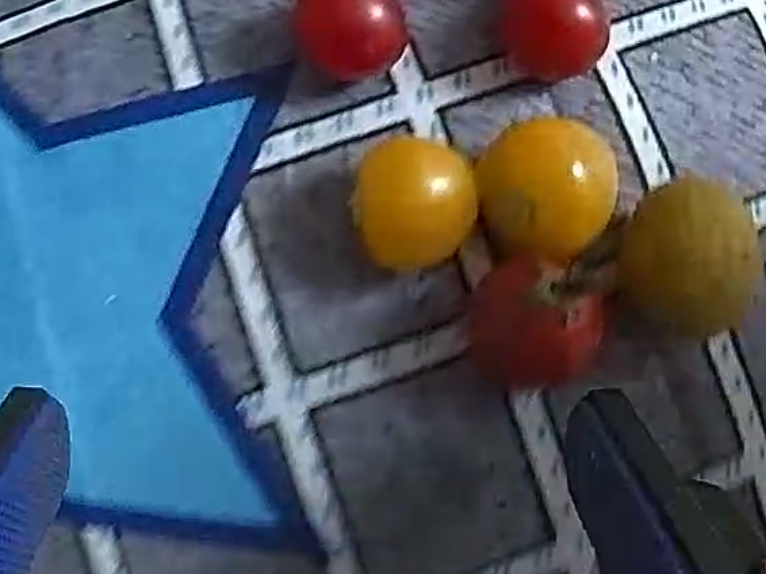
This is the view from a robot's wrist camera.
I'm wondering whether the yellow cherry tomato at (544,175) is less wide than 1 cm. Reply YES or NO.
NO
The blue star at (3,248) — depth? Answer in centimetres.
14.8 cm
